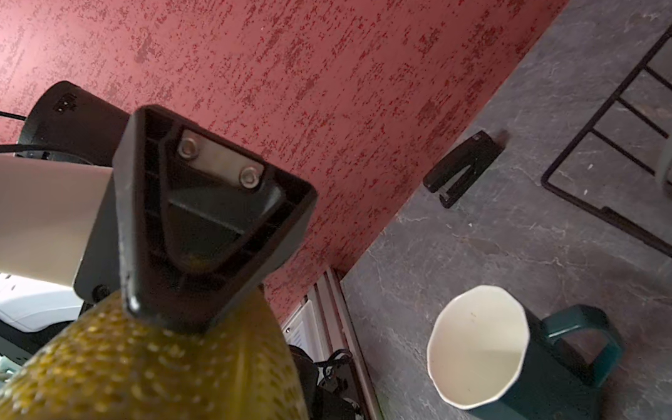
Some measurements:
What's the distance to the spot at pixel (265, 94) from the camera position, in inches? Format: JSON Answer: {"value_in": 26}
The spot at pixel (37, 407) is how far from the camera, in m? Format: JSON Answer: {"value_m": 0.06}
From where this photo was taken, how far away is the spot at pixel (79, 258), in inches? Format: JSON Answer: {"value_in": 6}
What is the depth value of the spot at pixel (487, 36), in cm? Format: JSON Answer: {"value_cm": 69}
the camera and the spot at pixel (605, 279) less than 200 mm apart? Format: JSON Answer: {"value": false}
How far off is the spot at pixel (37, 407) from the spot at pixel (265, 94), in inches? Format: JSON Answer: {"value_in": 25}
